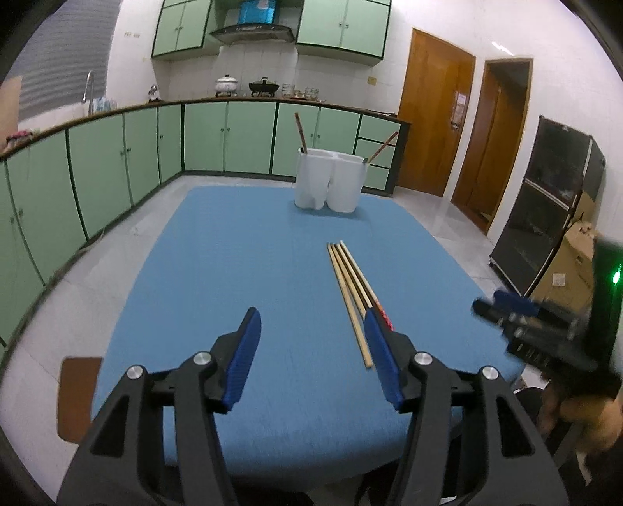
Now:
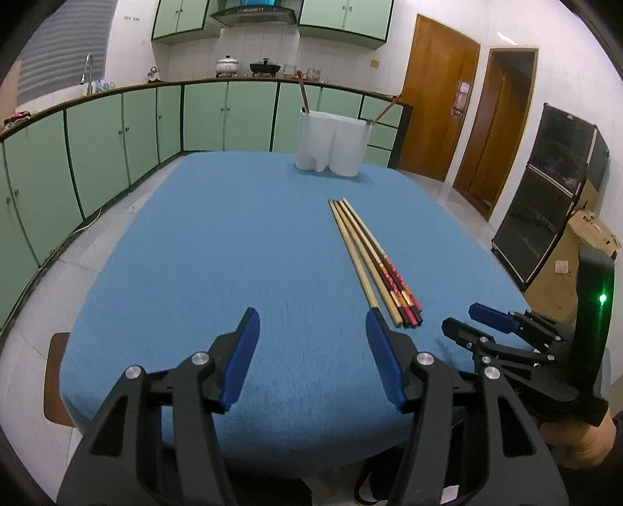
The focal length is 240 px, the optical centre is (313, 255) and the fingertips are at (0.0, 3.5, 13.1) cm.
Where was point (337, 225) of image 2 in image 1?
[334, 270]
